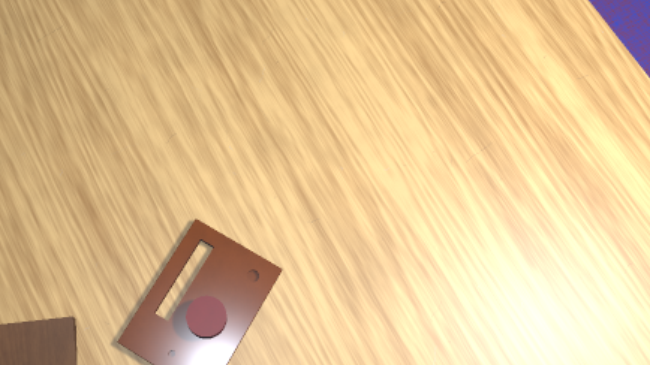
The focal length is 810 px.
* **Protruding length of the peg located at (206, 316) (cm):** 1.8
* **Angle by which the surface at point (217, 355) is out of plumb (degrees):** 90
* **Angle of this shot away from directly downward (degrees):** 19
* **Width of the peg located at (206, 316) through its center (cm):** 4.4
